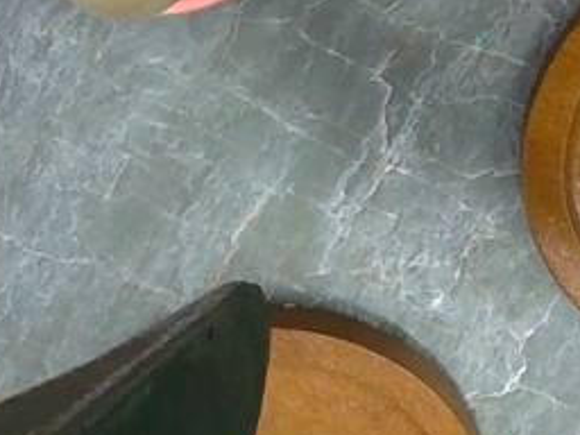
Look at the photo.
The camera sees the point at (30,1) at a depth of 24.7 centimetres.
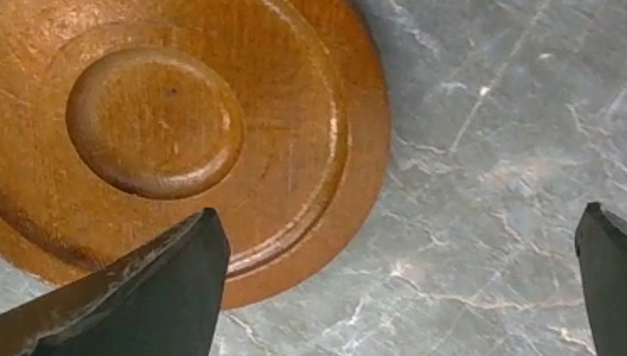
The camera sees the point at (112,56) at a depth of 16.9 centimetres.
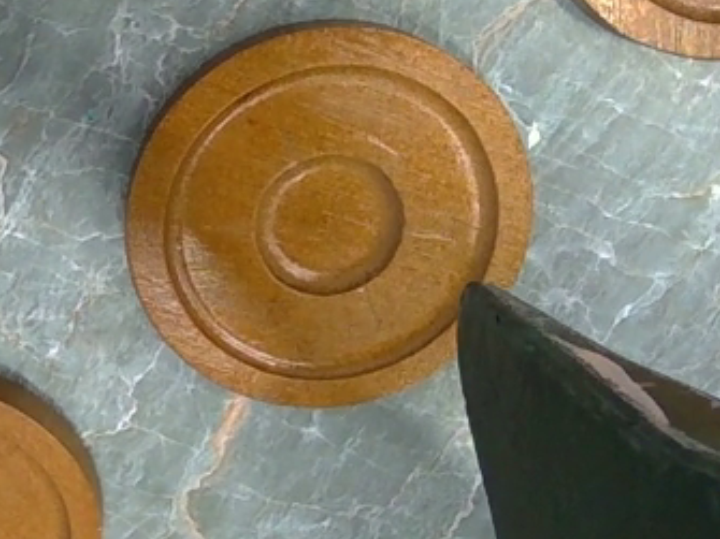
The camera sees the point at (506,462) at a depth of 13.4 centimetres.
